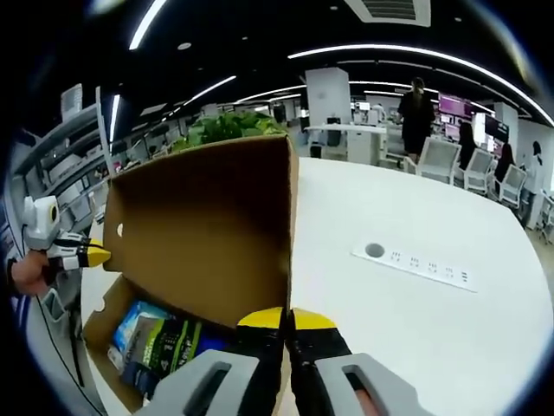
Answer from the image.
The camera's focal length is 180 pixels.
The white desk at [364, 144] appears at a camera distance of 250.6 centimetres.
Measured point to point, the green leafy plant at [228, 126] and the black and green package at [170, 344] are 47.6 centimetres apart.
